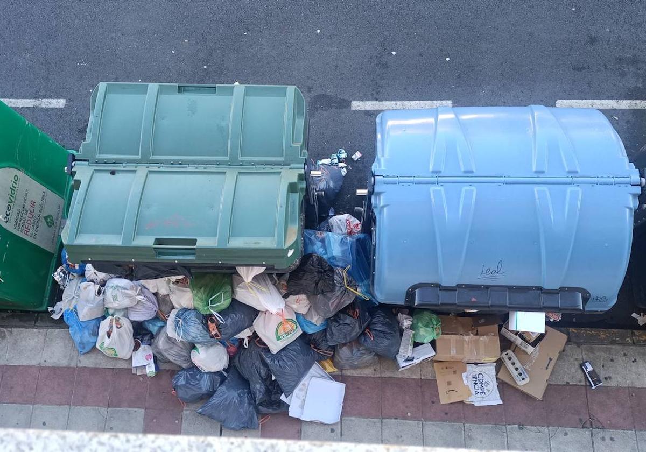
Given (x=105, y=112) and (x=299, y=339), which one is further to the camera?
(x=299, y=339)

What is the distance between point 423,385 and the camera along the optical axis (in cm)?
449

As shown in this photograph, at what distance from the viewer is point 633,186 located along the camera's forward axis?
3236mm

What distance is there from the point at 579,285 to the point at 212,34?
4654mm

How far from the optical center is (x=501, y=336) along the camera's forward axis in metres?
4.55

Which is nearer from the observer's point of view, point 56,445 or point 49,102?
point 56,445

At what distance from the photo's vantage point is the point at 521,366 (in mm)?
4379

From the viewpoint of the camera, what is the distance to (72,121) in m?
5.39

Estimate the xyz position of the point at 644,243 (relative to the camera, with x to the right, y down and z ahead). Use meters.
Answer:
(2.81, 0.15, 4.18)

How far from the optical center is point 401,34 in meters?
5.50

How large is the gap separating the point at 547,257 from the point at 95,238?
3.11 metres

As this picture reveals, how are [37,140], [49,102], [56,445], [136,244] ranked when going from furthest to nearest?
[49,102] > [37,140] > [136,244] > [56,445]

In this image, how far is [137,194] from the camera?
335cm

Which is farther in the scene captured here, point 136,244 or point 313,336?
point 313,336

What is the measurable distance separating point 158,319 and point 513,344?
3.33 m

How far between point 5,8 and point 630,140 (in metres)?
7.33

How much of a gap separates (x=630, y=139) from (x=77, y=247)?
542 centimetres

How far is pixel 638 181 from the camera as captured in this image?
10.6 feet

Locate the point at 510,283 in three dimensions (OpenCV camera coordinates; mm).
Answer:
(1323, 404, 3371)

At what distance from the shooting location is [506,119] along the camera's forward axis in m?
3.56

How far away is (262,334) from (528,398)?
2520mm

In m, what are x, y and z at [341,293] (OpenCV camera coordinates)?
(0.15, 0.55, 3.92)

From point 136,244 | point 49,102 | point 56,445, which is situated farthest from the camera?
point 49,102
